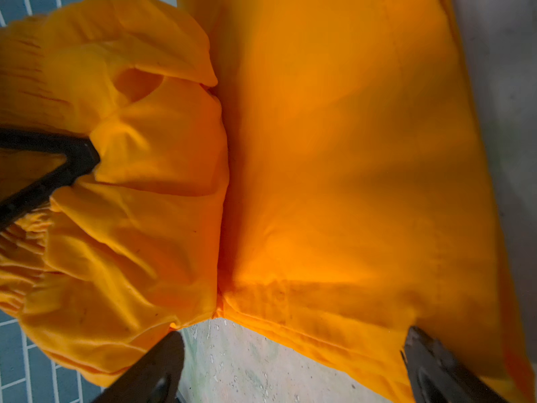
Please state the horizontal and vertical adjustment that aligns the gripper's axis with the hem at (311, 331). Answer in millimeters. 14 millimeters right, 37 millimeters down.
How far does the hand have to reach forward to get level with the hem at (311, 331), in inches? 1.2 inches.
